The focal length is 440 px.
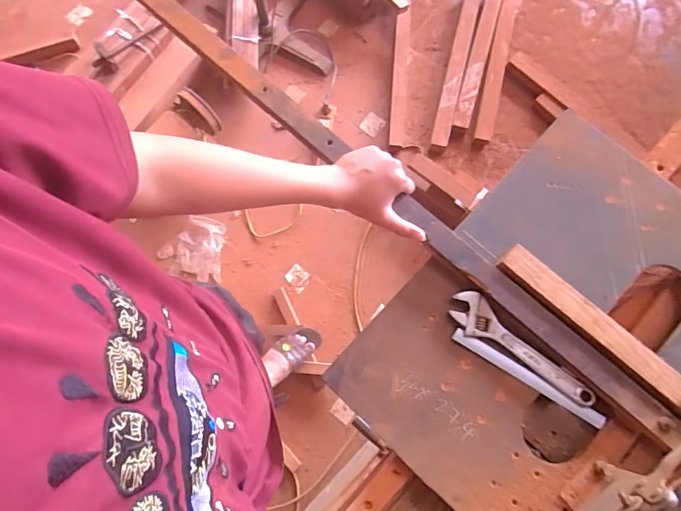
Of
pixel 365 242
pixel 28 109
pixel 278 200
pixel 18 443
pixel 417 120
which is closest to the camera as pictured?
pixel 18 443

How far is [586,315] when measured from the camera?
1.743 ft

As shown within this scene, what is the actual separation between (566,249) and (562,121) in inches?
7.41

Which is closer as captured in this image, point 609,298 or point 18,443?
point 18,443

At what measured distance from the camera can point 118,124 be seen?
0.331 metres

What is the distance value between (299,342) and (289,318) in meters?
0.095

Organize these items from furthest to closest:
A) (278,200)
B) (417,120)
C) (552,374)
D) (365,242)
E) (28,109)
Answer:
(417,120), (365,242), (552,374), (278,200), (28,109)

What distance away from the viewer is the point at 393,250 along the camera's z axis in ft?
4.844

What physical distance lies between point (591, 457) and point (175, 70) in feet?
5.082

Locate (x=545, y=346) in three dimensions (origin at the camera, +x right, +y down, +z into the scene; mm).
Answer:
(250, 111, 543)

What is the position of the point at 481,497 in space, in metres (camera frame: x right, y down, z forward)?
(0.163, 0.282, 0.513)

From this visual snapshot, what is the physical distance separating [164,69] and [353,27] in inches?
28.12

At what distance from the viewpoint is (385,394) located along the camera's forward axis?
0.537m

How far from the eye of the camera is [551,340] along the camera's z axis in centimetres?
54.3

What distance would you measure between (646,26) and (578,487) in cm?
191.9

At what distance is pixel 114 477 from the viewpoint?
19.3cm

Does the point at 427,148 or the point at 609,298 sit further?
the point at 427,148

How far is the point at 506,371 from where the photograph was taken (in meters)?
0.543

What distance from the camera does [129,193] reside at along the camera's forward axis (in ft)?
1.094

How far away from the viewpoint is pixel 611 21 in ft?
5.685

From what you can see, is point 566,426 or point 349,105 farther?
point 349,105

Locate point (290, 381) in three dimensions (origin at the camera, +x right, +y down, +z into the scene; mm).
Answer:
(-155, 388, 1336)

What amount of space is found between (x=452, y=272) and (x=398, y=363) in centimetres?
13.4
